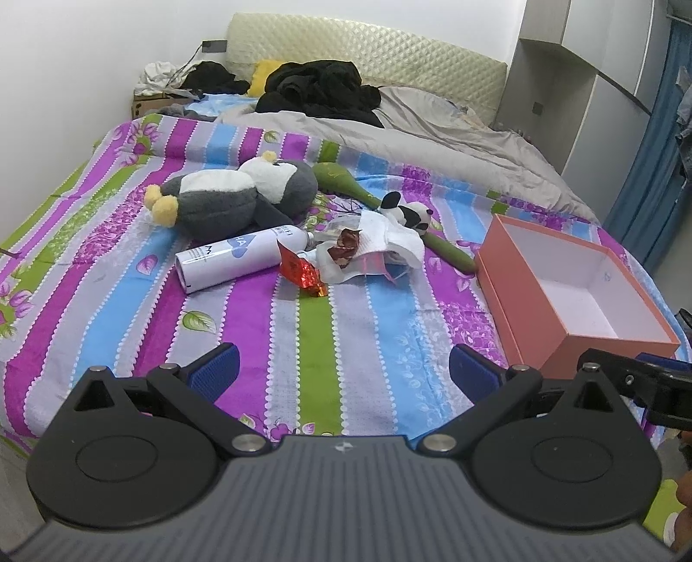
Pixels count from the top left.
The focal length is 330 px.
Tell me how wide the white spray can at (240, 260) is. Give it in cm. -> 5.8 cm
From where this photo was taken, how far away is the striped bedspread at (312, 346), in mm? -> 391 mm
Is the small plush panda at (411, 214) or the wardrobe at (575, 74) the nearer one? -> the small plush panda
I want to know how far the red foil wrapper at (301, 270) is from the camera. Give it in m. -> 0.466 m
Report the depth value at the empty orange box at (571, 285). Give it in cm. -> 60.7 cm
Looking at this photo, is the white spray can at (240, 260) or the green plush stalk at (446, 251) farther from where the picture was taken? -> the green plush stalk
